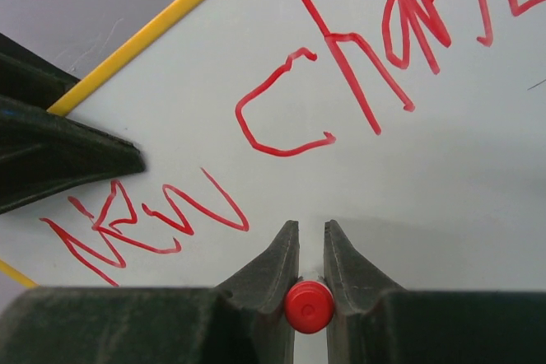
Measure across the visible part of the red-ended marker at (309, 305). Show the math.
True size ≈ 1.2 cm
Edges: (309, 280), (309, 333)
Apparent size = 333 − 280 = 53 px
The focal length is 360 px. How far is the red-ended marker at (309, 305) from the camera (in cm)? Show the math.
Depth = focal length × true size ÷ apparent size = 360 × 1.2 ÷ 53 = 8.2 cm
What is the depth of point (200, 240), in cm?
19.3
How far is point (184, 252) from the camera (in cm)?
19.7
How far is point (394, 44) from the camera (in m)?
0.146
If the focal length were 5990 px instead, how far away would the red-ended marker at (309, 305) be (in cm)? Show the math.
Depth = focal length × true size ÷ apparent size = 5990 × 1.2 ÷ 53 = 135.6 cm
